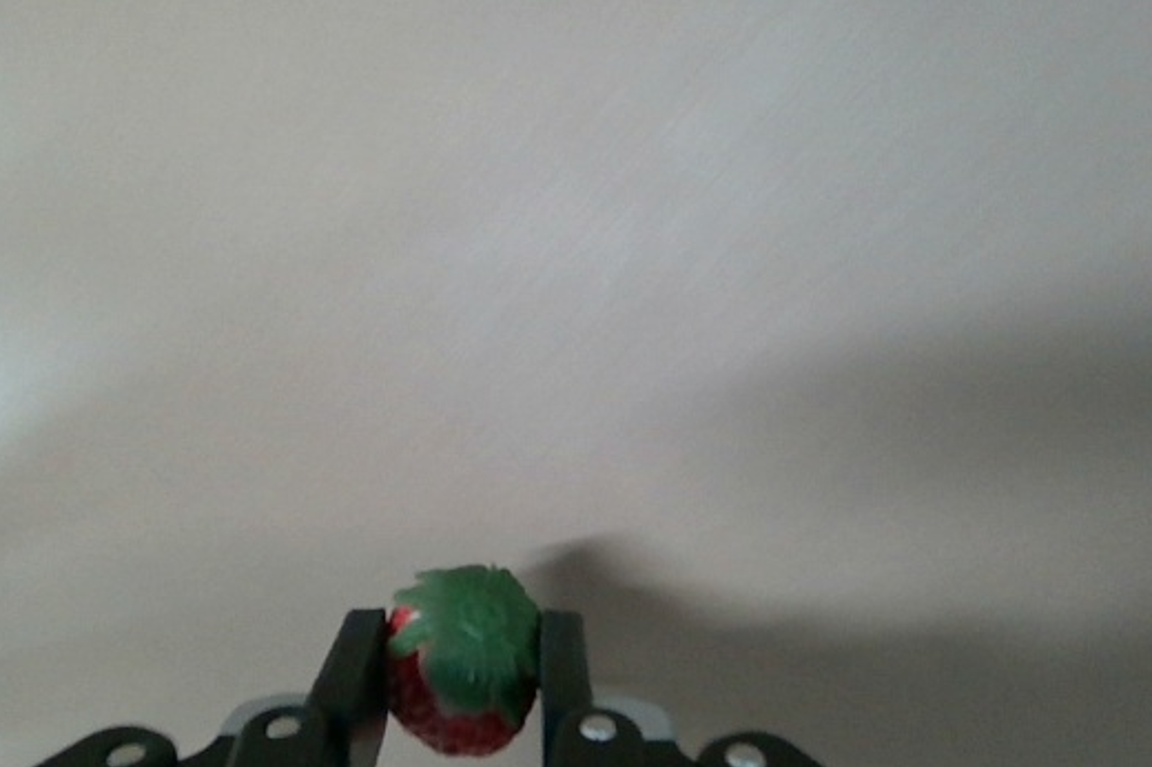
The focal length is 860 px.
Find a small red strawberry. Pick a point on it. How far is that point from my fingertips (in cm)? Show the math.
Where the fingertips would meet: at (467, 663), depth ≈ 16.4 cm
Small red strawberry: at (461, 648), depth ≈ 14.3 cm
Ahead = object depth - fingertip depth = 14.3 - 16.4 = -2.1 cm
Right of the fingertips ≈ 0.0 cm
Down from the fingertips ≈ -1.0 cm
Straight-line distance = √(ahead² + right² + down²) = √((-2.1)² + 0.0² + (-1.0)²) = 2.3 cm
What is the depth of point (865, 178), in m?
0.160
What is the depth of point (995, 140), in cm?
15.1
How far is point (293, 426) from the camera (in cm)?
21.9
